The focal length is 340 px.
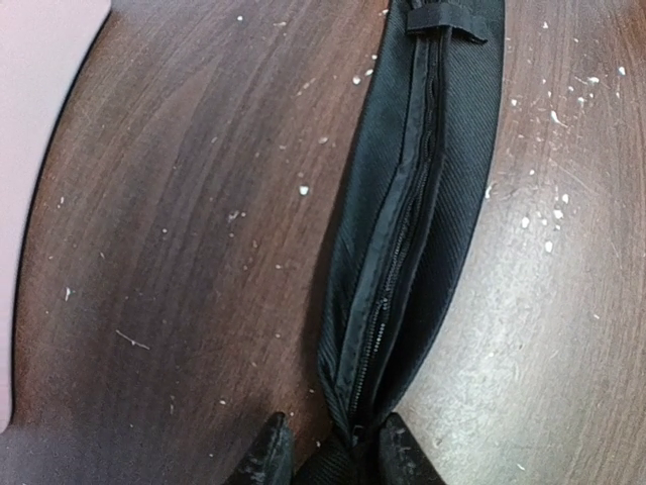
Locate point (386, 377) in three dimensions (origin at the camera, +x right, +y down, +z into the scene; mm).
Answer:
(18, 40, 105)

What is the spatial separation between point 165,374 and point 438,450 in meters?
0.103

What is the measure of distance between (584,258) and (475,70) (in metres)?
0.092

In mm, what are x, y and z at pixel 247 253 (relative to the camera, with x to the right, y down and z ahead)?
(-30, 0, 119)

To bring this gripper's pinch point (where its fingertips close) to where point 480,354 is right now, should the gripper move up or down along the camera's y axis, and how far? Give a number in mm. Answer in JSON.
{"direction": "up", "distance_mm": 18}

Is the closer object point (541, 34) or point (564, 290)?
point (564, 290)

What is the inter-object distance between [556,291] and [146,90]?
0.668 feet

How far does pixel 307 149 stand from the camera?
12.6 centimetres

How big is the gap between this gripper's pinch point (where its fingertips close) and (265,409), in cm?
2.8

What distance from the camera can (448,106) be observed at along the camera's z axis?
0.121 m

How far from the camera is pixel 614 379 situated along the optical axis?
0.098 m

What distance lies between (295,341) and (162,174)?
8.8 cm

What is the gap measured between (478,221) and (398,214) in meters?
0.031

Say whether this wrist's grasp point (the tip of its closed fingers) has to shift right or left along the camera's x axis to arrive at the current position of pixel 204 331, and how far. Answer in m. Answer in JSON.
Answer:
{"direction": "left", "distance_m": 0.047}

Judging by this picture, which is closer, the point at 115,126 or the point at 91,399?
the point at 91,399

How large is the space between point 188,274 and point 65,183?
93 millimetres

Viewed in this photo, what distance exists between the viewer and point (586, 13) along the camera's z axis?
0.136 metres

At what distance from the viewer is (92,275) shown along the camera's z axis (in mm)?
122

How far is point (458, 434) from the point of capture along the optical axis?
101 mm

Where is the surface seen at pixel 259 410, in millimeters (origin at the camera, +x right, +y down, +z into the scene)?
(-25, 55, 108)

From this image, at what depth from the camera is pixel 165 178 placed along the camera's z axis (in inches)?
5.04

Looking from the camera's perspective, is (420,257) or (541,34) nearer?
(420,257)

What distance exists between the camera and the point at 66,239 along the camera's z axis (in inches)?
5.00

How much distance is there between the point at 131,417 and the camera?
0.109m

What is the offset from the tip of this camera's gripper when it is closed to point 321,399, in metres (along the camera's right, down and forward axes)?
(-0.005, -0.004, 0.014)
